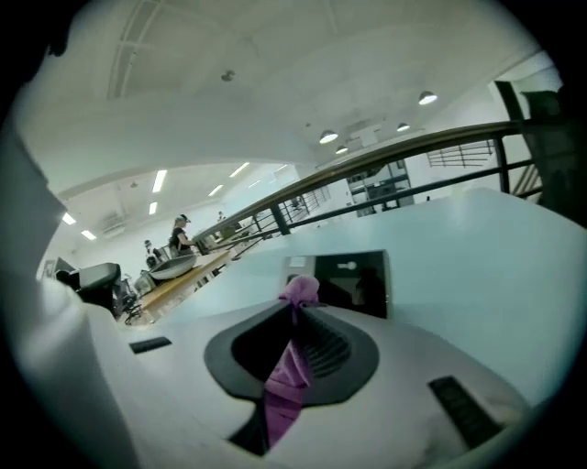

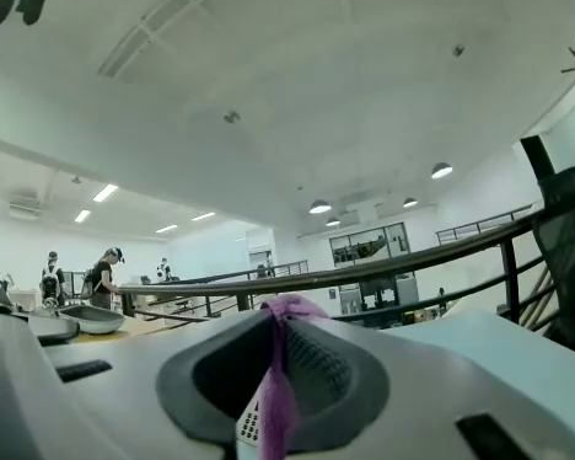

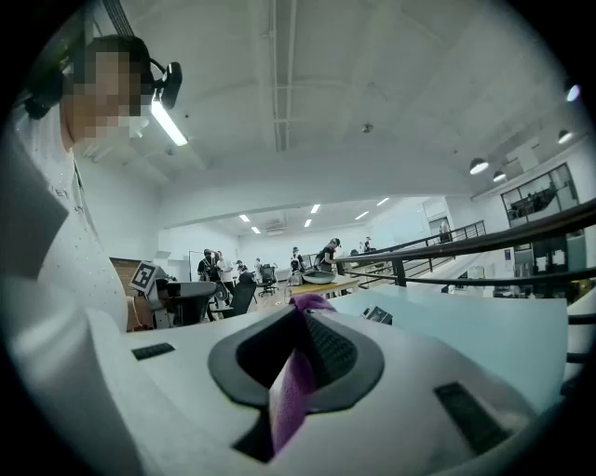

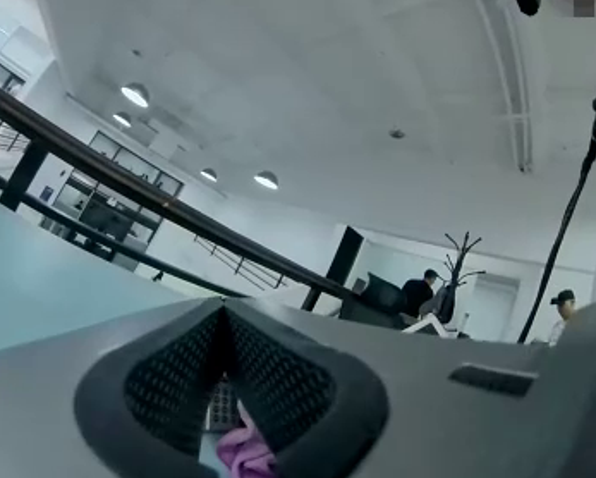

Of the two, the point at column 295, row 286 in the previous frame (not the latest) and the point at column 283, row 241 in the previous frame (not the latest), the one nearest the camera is the point at column 295, row 286 in the previous frame (not the latest).
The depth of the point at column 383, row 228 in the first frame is 0.4m.
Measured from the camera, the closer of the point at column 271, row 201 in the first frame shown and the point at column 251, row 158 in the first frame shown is the point at column 271, row 201 in the first frame shown.
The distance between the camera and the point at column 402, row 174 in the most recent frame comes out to 4.6m.
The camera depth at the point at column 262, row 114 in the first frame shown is 2.9m.
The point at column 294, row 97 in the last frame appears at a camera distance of 3.6m.
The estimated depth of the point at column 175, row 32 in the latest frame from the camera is 2.7m.
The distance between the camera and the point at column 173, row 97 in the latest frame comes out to 4.3m.
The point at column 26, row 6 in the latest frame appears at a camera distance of 1.7m.
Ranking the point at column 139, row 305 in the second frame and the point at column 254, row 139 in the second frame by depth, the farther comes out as the point at column 254, row 139 in the second frame.
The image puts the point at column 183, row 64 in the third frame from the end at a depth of 1.7m.
